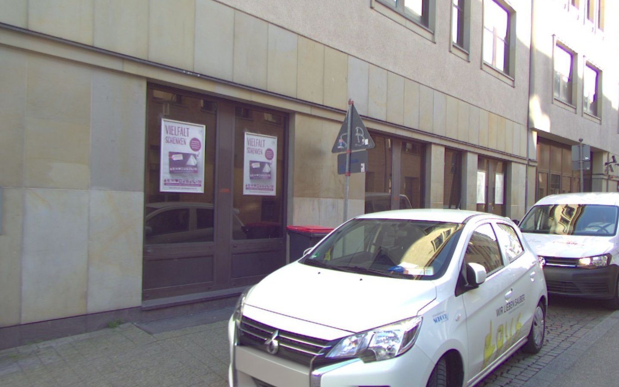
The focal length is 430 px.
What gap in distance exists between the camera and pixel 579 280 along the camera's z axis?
6.49m

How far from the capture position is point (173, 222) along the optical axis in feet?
18.7

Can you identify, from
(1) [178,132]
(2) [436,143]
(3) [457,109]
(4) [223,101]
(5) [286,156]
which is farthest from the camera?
(3) [457,109]

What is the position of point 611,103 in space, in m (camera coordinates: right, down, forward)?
(12.96, -3.74, 19.32)

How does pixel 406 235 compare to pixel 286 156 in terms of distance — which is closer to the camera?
pixel 406 235

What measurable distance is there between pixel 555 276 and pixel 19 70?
289 inches

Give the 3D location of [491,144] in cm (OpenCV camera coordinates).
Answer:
(488, -127, 1187)

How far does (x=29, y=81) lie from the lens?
13.2 feet

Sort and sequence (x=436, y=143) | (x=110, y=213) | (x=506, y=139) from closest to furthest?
1. (x=110, y=213)
2. (x=436, y=143)
3. (x=506, y=139)

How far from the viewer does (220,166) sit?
5.77 meters

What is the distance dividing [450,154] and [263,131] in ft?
19.2

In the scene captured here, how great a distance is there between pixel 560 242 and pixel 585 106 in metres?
12.8

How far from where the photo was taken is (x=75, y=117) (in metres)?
4.34

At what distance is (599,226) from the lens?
24.7 feet

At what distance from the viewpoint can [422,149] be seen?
32.1ft

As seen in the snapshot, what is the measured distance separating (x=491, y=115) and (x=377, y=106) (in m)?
5.27

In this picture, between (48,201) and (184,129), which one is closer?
(48,201)

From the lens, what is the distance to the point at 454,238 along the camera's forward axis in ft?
11.4

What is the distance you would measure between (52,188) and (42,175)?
157mm

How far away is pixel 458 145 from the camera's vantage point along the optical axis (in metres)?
10.6

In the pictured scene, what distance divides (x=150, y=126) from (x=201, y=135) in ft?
2.32

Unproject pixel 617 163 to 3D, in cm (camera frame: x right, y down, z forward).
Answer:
(1388, -130, 2026)

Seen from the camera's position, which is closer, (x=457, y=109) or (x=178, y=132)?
(x=178, y=132)
